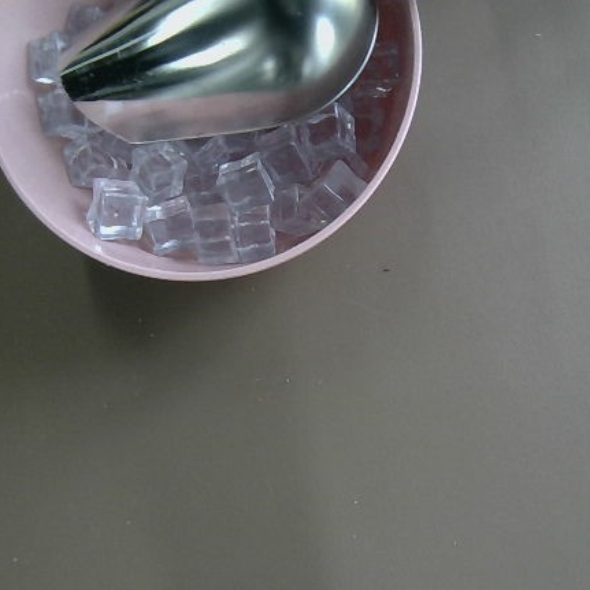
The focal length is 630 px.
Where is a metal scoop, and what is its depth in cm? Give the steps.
Position in the image: (221, 47)
Edge pixels: (60, 70), (360, 70)
Size in pixels = 360 - 60 = 300 px
Real size ≈ 13.8 cm
Depth = focal length * real size / size in pixels = 630 * 13.8 / 300 = 29.0 cm
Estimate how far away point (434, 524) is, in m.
0.351
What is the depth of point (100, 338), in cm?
36.9
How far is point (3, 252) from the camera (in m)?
0.376
